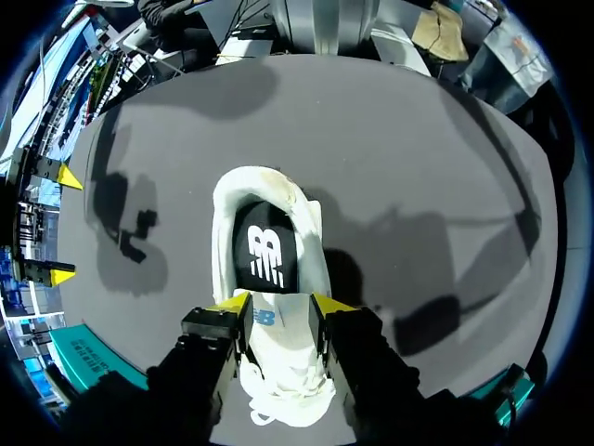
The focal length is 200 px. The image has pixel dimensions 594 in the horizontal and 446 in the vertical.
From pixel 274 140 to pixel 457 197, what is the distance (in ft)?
0.850

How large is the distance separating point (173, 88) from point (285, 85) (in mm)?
235

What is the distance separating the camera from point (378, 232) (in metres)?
0.205

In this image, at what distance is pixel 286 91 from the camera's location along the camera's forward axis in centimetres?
23.7

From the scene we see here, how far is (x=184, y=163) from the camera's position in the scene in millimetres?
243

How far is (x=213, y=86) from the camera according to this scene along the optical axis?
0.836 ft

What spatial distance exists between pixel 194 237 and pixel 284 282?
15.2 centimetres

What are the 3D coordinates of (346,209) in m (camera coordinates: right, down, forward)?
(0.062, -0.014, 0.212)

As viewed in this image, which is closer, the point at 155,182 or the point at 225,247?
the point at 225,247

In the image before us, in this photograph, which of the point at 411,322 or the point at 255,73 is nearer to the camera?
the point at 411,322

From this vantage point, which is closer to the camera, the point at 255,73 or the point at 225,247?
the point at 225,247

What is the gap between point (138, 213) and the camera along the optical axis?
24.6 centimetres

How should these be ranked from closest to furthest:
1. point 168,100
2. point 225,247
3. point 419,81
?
point 225,247
point 419,81
point 168,100

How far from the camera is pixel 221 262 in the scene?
0.136m

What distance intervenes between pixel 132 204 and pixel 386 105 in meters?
0.425

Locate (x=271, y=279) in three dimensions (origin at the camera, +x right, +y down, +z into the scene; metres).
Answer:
(-0.014, 0.041, 0.138)

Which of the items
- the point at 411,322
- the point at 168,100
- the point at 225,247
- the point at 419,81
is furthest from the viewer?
the point at 168,100

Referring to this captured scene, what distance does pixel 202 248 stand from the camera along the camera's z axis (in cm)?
22.6

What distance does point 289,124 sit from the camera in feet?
0.757

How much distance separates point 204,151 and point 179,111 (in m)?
0.119

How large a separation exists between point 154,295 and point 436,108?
1.731 ft

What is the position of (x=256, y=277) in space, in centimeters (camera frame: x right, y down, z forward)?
(-2.5, 4.0, 13.9)

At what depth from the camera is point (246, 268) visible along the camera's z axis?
14.3 centimetres
